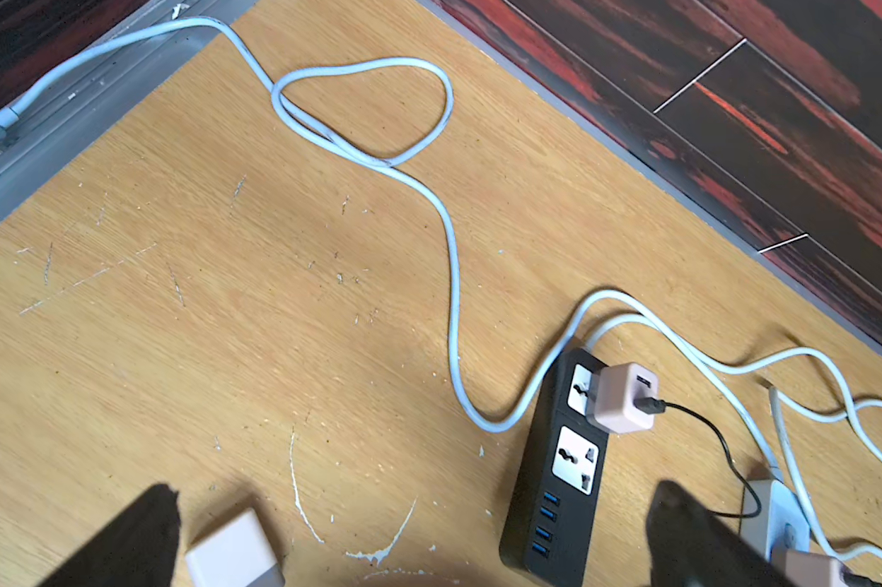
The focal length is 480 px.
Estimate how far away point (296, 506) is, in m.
0.306
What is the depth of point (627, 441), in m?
0.408
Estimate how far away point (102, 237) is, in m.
0.326
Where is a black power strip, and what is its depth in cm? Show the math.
Location: (530, 540)
Edge pixels: (521, 459), (603, 475)
Size in pixels = sqrt((603 - 521)^2 + (475 - 459)^2) = 84 px
True size: about 5.9 cm
Distance from the camera = focal length * true size / size in pixels = 480 * 5.9 / 84 = 33.7 cm
